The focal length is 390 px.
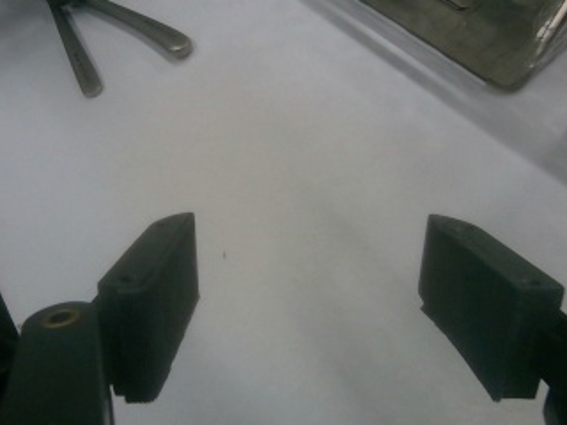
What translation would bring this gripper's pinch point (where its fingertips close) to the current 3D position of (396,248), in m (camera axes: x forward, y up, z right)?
(0.065, -0.008, 0.046)

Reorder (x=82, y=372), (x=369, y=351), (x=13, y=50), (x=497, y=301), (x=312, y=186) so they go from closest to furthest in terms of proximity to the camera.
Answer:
(x=82, y=372) → (x=497, y=301) → (x=369, y=351) → (x=312, y=186) → (x=13, y=50)

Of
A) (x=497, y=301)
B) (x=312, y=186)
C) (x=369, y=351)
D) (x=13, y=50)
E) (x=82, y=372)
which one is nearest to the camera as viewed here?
(x=82, y=372)

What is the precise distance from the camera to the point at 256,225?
0.191 m

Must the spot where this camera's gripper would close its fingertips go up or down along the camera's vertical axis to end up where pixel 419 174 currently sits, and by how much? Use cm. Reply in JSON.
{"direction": "up", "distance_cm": 2.7}

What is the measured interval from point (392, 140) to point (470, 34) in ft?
0.204

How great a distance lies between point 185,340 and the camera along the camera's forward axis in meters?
0.173

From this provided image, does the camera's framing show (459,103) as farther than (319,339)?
Yes

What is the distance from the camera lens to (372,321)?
167 millimetres

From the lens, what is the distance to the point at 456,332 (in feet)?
0.283

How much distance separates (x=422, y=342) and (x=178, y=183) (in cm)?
14.1

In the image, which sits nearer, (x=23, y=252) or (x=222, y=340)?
(x=222, y=340)

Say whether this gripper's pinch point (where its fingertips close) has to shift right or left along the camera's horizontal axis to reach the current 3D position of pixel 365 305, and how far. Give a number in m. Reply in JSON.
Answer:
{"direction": "right", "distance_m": 0.030}

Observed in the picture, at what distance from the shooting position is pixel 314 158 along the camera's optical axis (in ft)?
0.659

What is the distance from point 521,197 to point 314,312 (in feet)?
0.359

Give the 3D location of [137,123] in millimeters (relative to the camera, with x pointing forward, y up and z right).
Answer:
(225, 53, -86)

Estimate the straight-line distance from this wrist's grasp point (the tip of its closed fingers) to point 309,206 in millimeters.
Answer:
80

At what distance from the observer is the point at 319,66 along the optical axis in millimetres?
223

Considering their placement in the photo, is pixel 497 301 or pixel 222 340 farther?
pixel 222 340

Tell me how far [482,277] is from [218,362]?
0.412 feet

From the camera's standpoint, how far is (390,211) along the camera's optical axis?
0.185 m

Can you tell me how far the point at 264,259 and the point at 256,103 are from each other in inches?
3.61

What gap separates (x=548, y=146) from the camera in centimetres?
18.7

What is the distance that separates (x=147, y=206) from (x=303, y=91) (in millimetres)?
107

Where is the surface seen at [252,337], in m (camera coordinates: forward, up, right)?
(0.171, -0.056, -0.014)

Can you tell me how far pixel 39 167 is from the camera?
22.1cm

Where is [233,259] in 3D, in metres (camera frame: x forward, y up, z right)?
(0.185, -0.023, -0.024)
